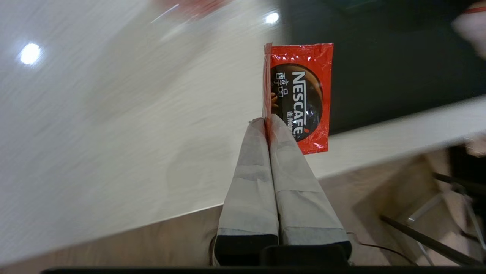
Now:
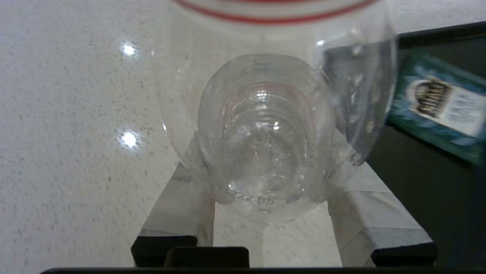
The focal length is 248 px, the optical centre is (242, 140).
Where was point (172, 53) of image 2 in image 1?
out of view
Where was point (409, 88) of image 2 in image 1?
out of view
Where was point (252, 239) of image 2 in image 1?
[201, 83]
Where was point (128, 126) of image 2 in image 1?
out of view
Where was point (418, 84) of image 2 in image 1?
out of view
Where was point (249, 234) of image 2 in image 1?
[198, 80]
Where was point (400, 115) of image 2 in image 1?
out of view
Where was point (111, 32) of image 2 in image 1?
out of view
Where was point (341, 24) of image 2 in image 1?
out of view
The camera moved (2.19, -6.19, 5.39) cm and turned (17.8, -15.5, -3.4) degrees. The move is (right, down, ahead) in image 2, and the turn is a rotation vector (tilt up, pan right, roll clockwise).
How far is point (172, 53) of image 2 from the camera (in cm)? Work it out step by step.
Match in image 1: out of view, so can't triangulate
Depth by eye ≈ 27.0 cm
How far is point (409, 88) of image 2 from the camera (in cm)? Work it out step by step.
Match in image 1: out of view, so can't triangulate
Depth by eye ≈ 22.6 cm
